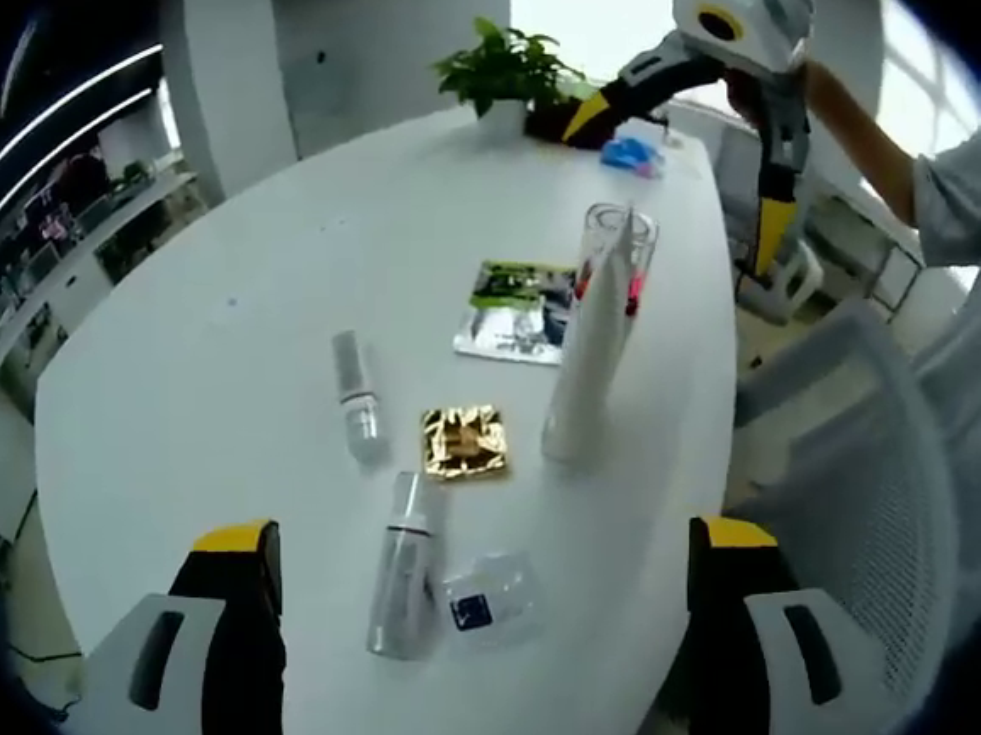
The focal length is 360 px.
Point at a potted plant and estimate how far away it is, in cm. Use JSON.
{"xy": [508, 75], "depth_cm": 64.4}
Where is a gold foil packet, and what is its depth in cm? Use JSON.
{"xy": [462, 437], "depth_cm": 26.9}
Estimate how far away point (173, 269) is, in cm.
51.5
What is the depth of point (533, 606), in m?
0.188
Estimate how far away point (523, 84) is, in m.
0.665
